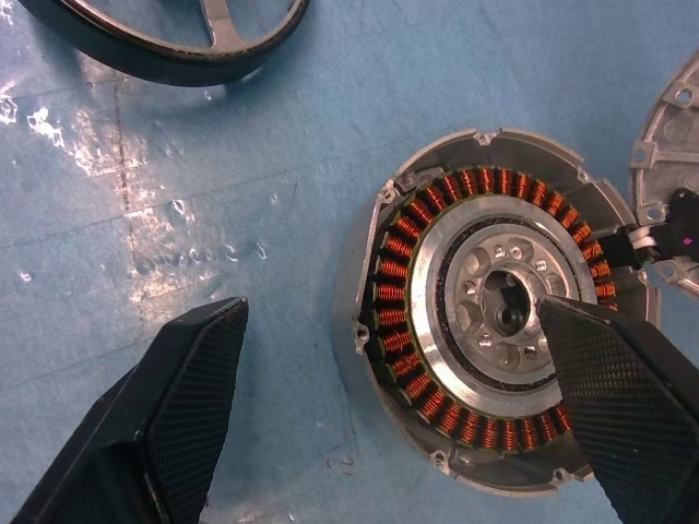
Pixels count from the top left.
Would you say pixel <42, 328> sits under 4cm away from the camera? Yes or no?
=> no
Guess how far pixel <50, 91> is from the lens.
=> roughly 10.9cm
Distance of pixel <213, 169> relative to pixel <332, 251>?
=> roughly 4.2cm
What depth does the camera see pixel <332, 251> at?
=> roughly 13.4cm
What distance is there between pixel <50, 91> and pixel <160, 183>?
=> roughly 3.5cm
